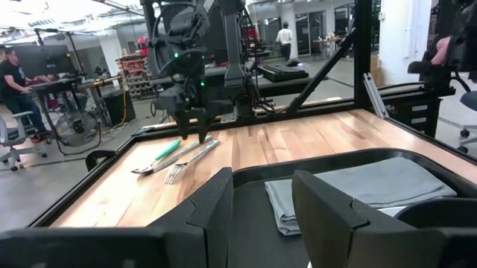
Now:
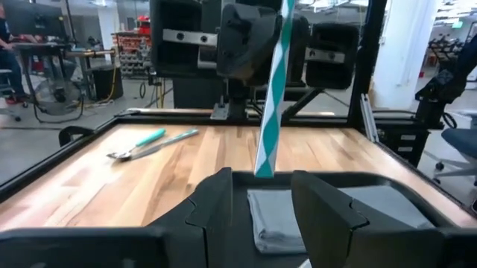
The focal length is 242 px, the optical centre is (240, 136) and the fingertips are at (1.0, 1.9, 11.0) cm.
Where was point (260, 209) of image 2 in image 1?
[279, 197]
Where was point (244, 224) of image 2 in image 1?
[264, 212]
